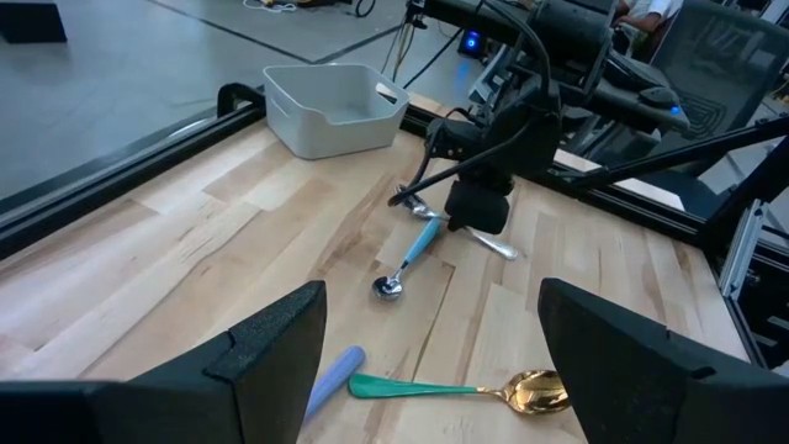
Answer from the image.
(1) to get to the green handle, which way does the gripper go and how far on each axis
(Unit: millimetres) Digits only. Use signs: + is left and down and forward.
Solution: 35, 181, 167
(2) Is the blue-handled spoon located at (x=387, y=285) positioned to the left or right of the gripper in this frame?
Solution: left
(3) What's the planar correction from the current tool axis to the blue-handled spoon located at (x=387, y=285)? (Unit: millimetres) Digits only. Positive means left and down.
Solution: 22, 141
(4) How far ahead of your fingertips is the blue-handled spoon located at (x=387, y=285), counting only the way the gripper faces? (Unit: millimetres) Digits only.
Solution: 266
